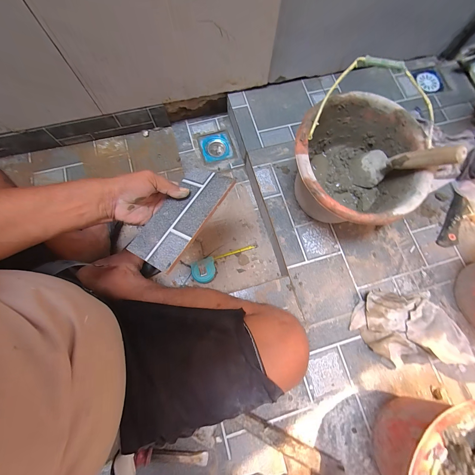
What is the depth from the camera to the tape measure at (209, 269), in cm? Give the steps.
Edges: (191, 275), (256, 247)
Real size parallel to the image plane ≈ 20.1 cm
Size in the image = √((256 - 191)² + (275 - 247)²) = 71 px
Focal length ≈ 230 px
Depth = focal length · real size / size in the image = 230 · 20.1 / 71 = 65.1 cm
